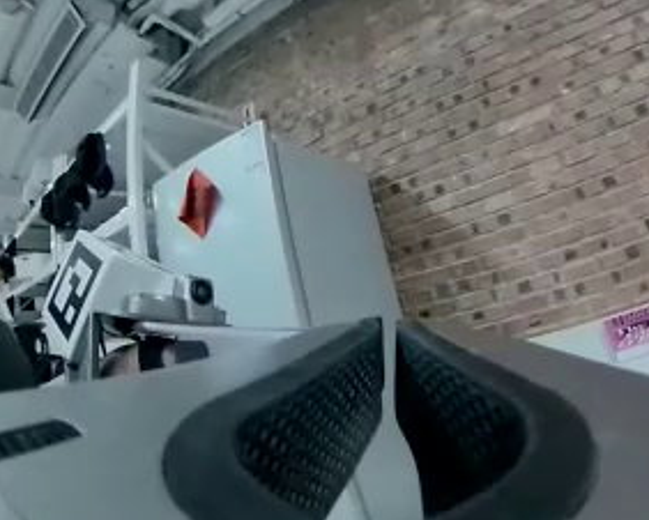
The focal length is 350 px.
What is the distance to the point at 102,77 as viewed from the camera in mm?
1982

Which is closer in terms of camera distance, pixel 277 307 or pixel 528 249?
pixel 277 307

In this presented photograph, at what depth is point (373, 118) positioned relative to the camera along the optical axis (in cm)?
137.5

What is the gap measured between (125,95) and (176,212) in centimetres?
180.8

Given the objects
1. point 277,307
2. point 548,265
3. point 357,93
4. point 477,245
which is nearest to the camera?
point 277,307

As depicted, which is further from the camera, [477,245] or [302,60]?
[302,60]

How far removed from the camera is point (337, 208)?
110.7cm

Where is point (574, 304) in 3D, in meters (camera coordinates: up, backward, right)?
(-0.204, -1.036, 0.822)

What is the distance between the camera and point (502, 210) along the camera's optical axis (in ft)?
3.708

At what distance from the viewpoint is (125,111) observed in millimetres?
1255

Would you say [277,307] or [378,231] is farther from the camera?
[378,231]

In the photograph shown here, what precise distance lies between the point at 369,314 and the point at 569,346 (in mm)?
613

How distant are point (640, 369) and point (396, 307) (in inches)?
32.11

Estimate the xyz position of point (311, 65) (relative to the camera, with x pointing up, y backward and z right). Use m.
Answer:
(0.947, -1.544, -0.089)

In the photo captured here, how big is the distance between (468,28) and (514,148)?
54.5 centimetres

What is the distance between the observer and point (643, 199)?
0.853m

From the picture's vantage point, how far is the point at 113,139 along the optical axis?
1.419 m

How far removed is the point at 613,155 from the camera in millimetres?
884

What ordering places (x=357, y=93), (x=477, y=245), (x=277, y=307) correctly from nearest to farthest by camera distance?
(x=277, y=307)
(x=477, y=245)
(x=357, y=93)

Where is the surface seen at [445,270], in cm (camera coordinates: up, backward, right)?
(-5.3, -127.9, 44.5)

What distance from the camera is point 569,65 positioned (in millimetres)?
903

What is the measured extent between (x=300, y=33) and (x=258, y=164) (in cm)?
115.8

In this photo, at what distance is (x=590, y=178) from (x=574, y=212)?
13.2 cm
